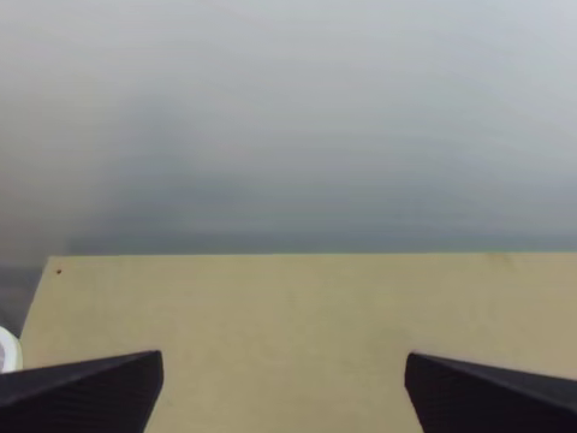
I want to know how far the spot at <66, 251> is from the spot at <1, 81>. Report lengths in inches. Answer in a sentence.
The vector from the spot at <66, 251> to the spot at <1, 81> has a length of 12.4 inches.
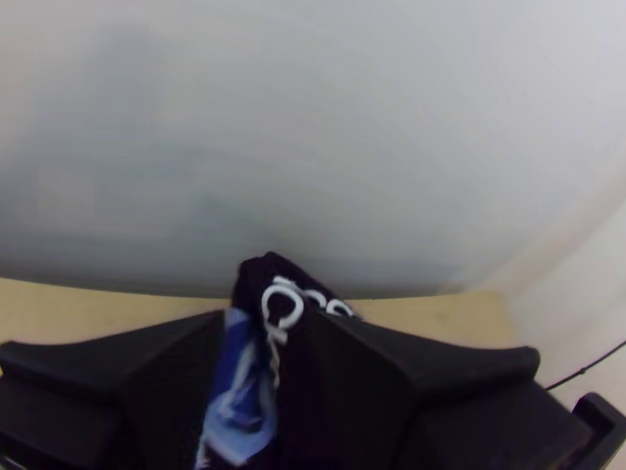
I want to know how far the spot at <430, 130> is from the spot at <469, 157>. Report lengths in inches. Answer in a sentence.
The vector from the spot at <430, 130> to the spot at <469, 157> has a length of 4.1 inches.
